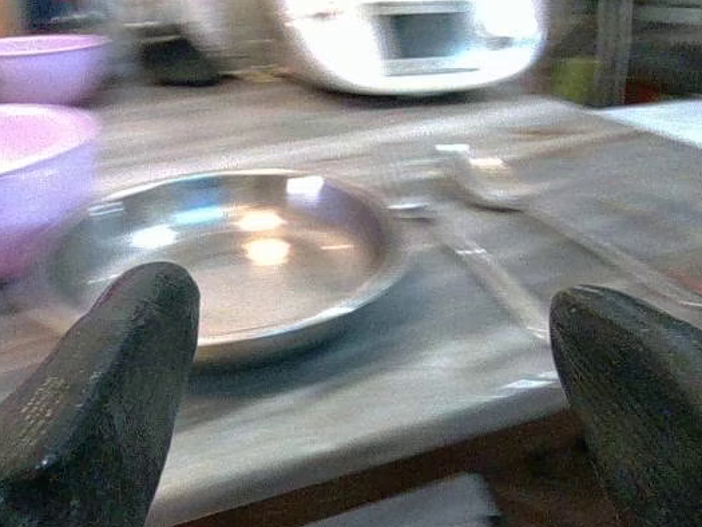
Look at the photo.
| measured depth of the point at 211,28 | 688 mm. |
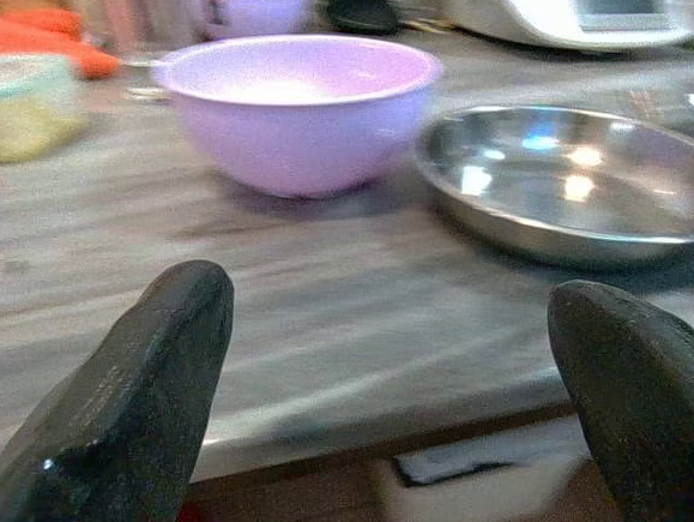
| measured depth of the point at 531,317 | 183 mm. |
